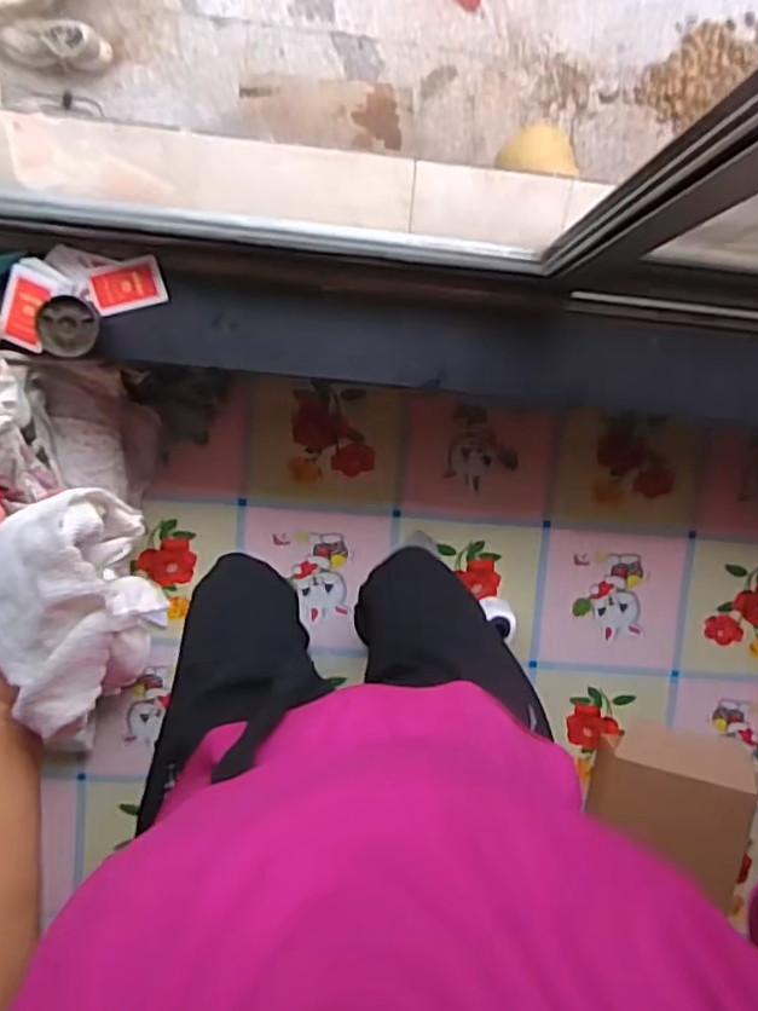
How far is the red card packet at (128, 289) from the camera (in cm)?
100.2
